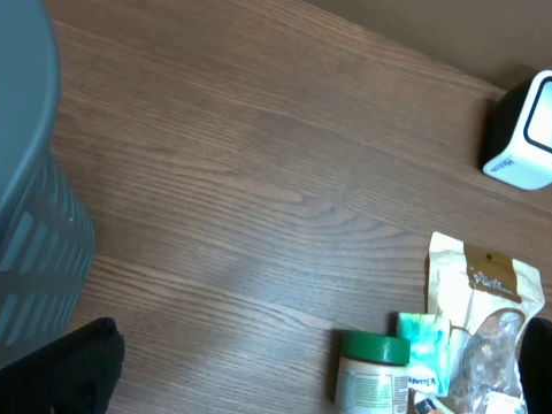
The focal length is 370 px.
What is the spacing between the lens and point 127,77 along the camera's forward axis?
0.42 m

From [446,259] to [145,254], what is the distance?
0.34 meters

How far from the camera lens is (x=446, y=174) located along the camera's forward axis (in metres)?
0.47

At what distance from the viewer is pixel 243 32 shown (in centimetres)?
45.7

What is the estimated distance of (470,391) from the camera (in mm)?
380

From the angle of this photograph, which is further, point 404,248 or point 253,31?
point 253,31

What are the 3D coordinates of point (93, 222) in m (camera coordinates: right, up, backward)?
(-0.176, -0.015, -0.375)

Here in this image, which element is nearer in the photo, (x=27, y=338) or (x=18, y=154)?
(x=18, y=154)

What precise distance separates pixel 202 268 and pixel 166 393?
0.391 feet

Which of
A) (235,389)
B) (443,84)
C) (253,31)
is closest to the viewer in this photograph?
(235,389)

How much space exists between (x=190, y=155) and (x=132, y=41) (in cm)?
14.7

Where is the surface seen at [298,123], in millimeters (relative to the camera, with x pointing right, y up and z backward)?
(27, 99, -443)

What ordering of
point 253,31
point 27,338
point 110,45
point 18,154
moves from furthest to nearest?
point 253,31 → point 110,45 → point 27,338 → point 18,154

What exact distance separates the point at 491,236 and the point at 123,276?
0.43 m

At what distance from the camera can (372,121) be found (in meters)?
0.46

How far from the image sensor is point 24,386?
0.07 metres

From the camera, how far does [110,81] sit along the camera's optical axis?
41.2 centimetres

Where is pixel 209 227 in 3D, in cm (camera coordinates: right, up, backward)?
(-6.8, -2.1, -39.5)

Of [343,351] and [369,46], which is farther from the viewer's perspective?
[369,46]

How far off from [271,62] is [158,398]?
381 millimetres

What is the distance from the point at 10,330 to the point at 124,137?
0.24 m

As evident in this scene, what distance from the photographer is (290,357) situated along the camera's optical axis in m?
0.38

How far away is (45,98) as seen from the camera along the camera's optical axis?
134mm
